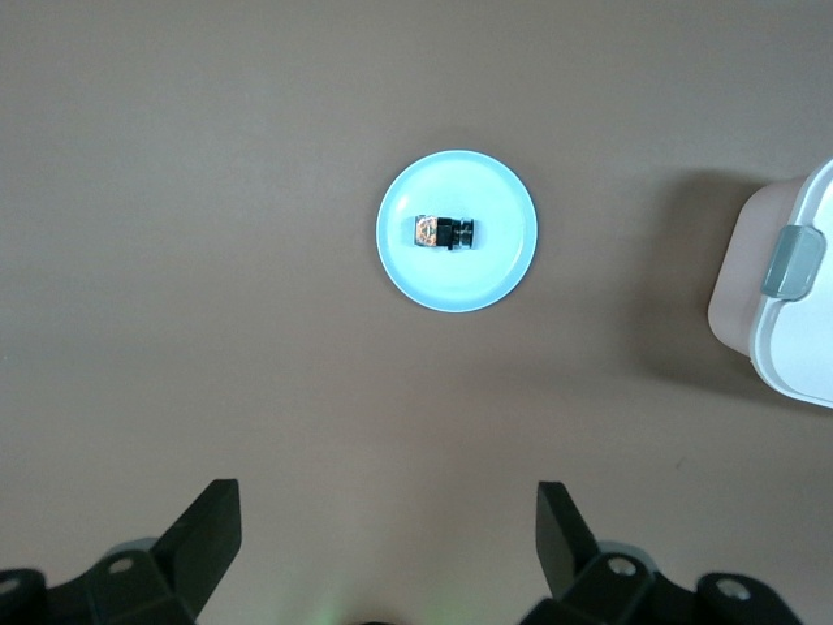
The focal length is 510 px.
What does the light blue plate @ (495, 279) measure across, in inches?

Around 7.4 inches, I'd say.

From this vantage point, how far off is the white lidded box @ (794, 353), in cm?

Around 45.7 centimeters.

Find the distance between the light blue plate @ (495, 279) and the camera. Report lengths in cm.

It's about 60.3 centimeters away.

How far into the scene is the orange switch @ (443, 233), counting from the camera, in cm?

Maybe 57.2 centimeters.

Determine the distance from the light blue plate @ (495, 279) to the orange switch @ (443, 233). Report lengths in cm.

Around 8.6 centimeters.

